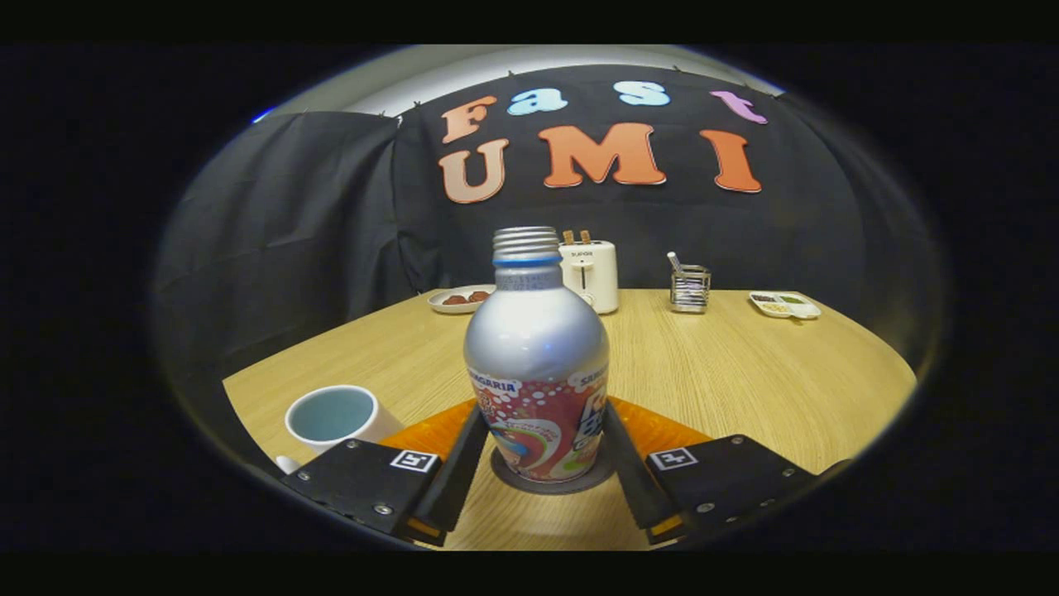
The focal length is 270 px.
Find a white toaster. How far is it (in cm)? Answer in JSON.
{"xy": [591, 275], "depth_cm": 55.5}
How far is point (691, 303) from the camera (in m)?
0.499
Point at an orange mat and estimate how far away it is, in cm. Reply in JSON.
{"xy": [662, 430], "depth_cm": 9.8}
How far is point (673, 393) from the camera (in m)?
0.254
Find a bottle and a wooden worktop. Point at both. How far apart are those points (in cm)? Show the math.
Bottle: pixel (536, 364), depth ≈ 9.9 cm
Wooden worktop: pixel (745, 372), depth ≈ 25.4 cm
Offset in the image plane ≈ 28.2 cm
Depth offset = 25.4 - 9.9 = 15.5 cm
Straight-line distance = √(offset in the image plane² + depth offset²) = √(28.2² + 15.5²) = 32.2 cm
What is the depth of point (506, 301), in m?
0.110
